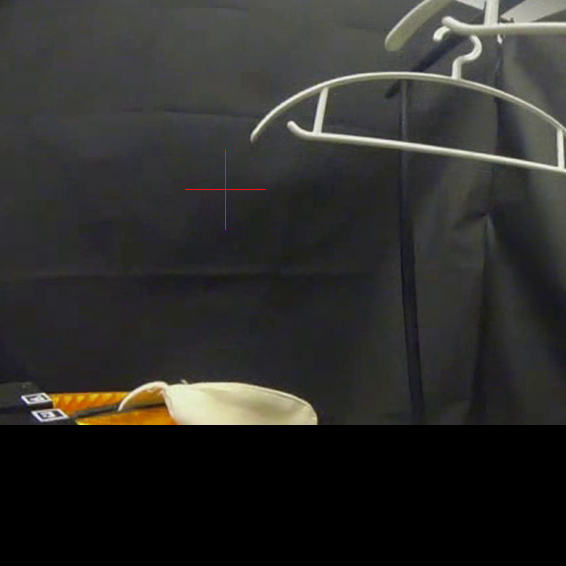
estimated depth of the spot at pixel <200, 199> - 95.3 centimeters.
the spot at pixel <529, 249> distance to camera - 87.2 centimeters.
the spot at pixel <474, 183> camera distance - 104.6 centimeters.
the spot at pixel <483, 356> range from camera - 89.2 centimeters.
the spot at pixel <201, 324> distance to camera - 89.4 centimeters.
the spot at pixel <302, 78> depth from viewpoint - 105.1 centimeters.
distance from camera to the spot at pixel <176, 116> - 98.0 centimeters.
